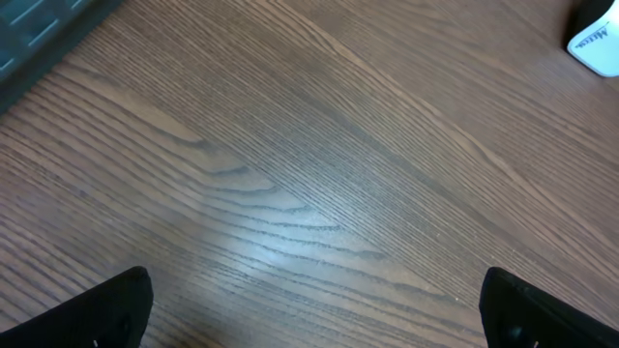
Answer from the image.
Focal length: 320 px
distant one of point (219, 206), point (530, 76): point (530, 76)
distant one of point (226, 226), point (546, 53): point (546, 53)
sensor-to-point (223, 160) distance: 25.4 cm
